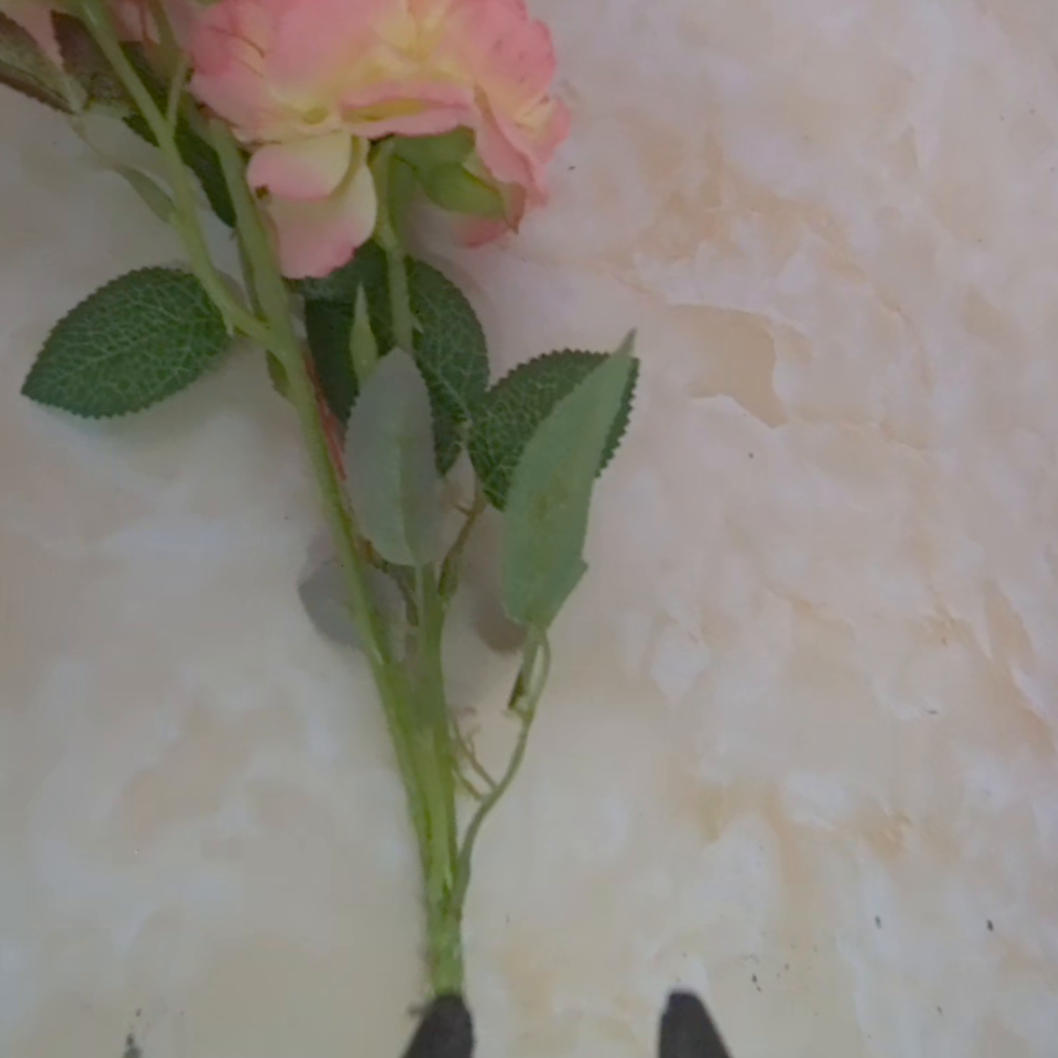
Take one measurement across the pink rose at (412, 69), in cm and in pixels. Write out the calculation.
Actual size ≈ 5.7 cm
Edge pixels: (255, 148), (526, 12)
Apparent size = √((526 − 255)² + (148 − 12)²) = 303 px
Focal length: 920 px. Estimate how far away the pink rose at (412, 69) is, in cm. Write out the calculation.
Distance from the camera = focal length × actual size / apparent size = 920 × 5.7 / 303 = 17.3 cm
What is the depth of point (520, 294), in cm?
23.0
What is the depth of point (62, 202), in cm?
19.2
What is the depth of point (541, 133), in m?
0.197
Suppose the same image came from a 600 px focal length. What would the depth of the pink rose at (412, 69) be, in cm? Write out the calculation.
Distance from the camera = focal length × actual size / apparent size = 600 × 5.7 / 303 = 11.3 cm
